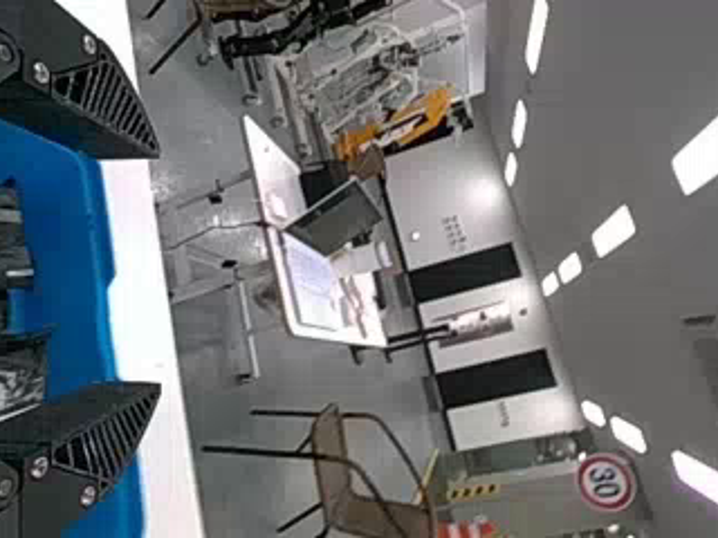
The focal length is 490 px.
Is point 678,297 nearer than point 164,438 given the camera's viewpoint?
No

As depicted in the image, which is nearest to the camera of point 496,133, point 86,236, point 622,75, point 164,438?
point 86,236

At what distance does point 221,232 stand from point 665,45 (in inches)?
119.28

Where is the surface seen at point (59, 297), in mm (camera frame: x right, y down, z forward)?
(-234, 22, 365)

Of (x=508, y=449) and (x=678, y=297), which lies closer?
(x=678, y=297)

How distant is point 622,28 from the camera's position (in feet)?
12.08

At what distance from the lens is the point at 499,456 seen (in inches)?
356.16

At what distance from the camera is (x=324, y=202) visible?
1216 mm

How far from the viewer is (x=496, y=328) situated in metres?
8.86

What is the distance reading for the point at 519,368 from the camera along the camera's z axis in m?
8.91

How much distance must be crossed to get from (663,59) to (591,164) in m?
1.92

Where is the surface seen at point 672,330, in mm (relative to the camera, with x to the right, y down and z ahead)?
(2701, 535, 4373)

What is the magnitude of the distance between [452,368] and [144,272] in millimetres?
8894

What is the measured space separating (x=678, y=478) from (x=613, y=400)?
1.66m

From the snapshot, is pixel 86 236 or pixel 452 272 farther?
pixel 452 272

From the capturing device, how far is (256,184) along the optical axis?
1189mm

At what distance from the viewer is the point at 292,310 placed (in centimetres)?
115.3

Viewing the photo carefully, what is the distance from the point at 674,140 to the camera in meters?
3.45

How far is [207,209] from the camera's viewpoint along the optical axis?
2556 millimetres

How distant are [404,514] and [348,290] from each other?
0.96 metres

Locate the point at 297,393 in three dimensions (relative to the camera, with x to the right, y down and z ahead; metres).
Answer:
(-0.381, 0.760, 2.958)

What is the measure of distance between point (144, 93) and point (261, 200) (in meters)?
1.44

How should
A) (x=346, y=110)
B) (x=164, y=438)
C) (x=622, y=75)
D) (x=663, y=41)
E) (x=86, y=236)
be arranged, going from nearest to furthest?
(x=86, y=236) → (x=164, y=438) → (x=663, y=41) → (x=622, y=75) → (x=346, y=110)
